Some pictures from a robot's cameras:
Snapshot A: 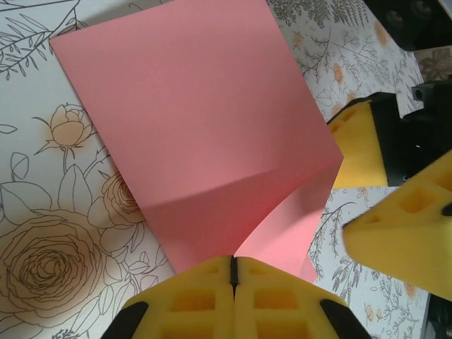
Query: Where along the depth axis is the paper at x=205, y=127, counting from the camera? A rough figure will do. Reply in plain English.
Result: The camera is 13 centimetres from the paper at x=205, y=127.
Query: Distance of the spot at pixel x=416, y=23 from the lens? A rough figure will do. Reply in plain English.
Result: The spot at pixel x=416, y=23 sits about 13 centimetres away.
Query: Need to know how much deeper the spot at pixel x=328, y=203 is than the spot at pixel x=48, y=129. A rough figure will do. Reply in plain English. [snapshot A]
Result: Around 12 centimetres, I think.
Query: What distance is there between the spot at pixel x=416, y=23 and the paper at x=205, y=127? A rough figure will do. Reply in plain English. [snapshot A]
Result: My estimate is 11 centimetres.
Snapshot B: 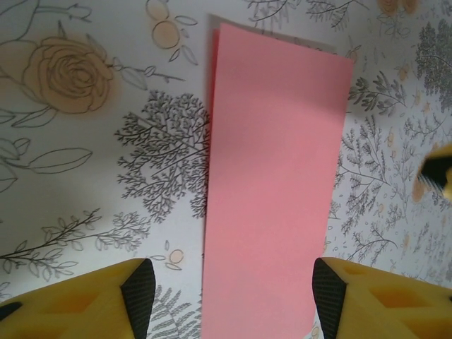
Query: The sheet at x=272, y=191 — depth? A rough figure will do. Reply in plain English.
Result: Around 17 centimetres.
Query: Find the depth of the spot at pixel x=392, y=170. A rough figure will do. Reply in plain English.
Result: Looks like 27 centimetres.
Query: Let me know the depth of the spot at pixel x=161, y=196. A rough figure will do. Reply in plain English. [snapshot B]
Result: It's 13 centimetres away.
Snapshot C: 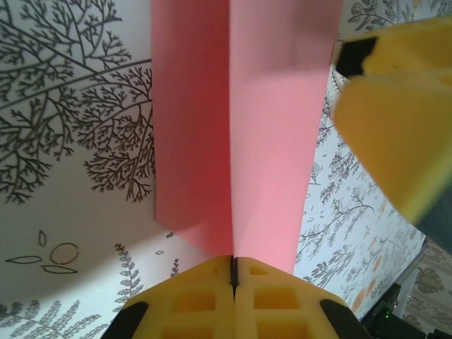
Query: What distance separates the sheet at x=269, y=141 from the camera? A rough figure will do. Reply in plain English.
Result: The camera is 13 centimetres from the sheet at x=269, y=141.
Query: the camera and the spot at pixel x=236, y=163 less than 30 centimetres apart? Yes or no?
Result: yes
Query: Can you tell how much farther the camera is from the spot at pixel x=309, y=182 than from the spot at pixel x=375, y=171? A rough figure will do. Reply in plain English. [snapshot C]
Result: I'd say 9 centimetres.
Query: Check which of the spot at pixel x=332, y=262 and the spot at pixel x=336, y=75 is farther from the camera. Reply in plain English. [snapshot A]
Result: I'd go with the spot at pixel x=336, y=75.
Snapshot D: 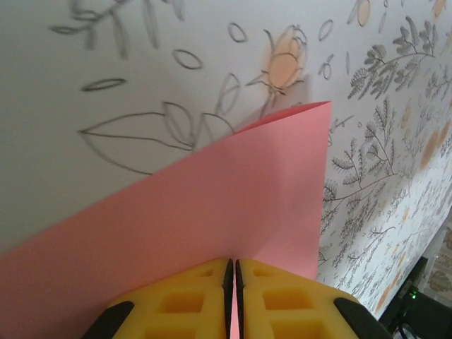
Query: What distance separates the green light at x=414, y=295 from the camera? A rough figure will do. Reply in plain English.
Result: Depth: 42 centimetres.
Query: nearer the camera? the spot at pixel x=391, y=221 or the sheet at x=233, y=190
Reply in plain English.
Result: The sheet at x=233, y=190, it seems.
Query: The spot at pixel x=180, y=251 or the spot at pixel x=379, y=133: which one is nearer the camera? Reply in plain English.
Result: That's the spot at pixel x=180, y=251.
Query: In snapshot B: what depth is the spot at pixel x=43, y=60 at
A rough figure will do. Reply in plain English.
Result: 9 centimetres, roughly.
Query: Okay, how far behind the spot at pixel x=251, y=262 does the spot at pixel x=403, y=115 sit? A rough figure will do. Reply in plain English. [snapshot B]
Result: That's about 10 centimetres.
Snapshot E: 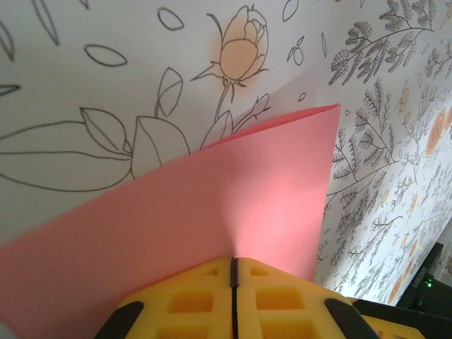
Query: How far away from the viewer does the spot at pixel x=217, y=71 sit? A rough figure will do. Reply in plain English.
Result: It's roughly 7 centimetres from the lens.
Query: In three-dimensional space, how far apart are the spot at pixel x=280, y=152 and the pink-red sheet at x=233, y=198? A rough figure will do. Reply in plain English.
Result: It comes to 2 centimetres.
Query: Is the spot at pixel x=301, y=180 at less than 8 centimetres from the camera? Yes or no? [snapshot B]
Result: no
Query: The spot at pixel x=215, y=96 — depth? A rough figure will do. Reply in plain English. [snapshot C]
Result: 10 centimetres or so.
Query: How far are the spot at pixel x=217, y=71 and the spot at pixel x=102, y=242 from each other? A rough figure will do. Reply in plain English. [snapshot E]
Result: Close to 5 centimetres.
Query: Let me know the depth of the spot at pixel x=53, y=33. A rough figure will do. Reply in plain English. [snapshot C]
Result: The depth is 6 centimetres.
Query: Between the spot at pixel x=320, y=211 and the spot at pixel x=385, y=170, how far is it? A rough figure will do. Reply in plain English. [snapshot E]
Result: My estimate is 8 centimetres.
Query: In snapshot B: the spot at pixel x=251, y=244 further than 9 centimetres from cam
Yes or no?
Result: yes
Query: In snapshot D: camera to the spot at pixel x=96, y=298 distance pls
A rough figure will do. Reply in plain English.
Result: About 6 centimetres from the camera.
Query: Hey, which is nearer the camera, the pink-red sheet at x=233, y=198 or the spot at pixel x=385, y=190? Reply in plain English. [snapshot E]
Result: The pink-red sheet at x=233, y=198 is closer.
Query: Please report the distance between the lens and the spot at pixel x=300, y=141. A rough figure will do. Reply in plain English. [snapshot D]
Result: 10 centimetres, roughly.
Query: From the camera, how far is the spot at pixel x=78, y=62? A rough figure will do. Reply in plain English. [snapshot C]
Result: About 7 centimetres from the camera.
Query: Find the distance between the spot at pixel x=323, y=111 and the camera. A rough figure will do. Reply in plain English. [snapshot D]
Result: I'd estimate 10 centimetres.
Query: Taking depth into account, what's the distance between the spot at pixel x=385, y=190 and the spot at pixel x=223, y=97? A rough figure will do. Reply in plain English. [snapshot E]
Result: I'd say 16 centimetres.
